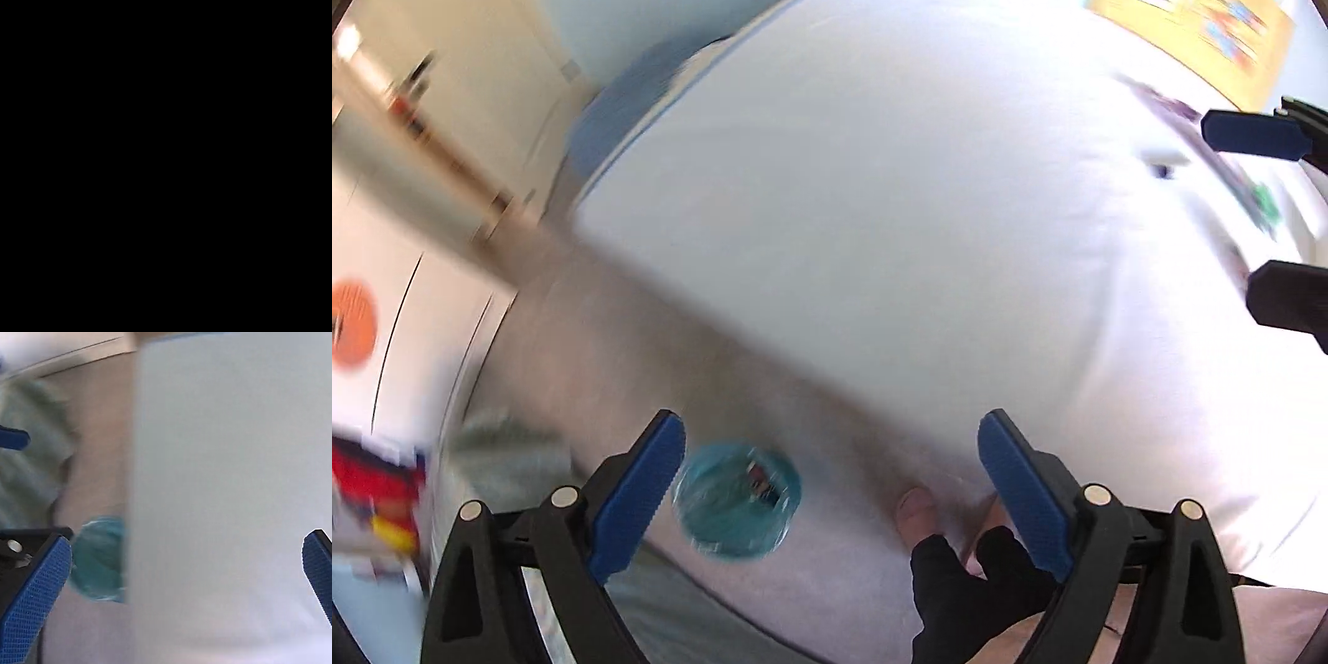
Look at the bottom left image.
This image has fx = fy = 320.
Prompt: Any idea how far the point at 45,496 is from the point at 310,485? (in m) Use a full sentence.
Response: The segment joining the point at 45,496 and the point at 310,485 has a length of 1.080 meters.

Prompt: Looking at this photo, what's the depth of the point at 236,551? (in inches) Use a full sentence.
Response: From where the picture was taken, the point at 236,551 is about 10.8 inches away.

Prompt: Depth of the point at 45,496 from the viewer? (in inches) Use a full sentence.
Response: The distance between the lens and the point at 45,496 is 46.4 inches.

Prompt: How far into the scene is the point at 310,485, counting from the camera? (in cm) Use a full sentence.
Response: The depth of the point at 310,485 is 28.2 centimeters.

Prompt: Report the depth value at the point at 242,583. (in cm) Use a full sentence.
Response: The camera sees the point at 242,583 at a depth of 26.1 centimeters.

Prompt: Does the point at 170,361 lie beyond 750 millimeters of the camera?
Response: no

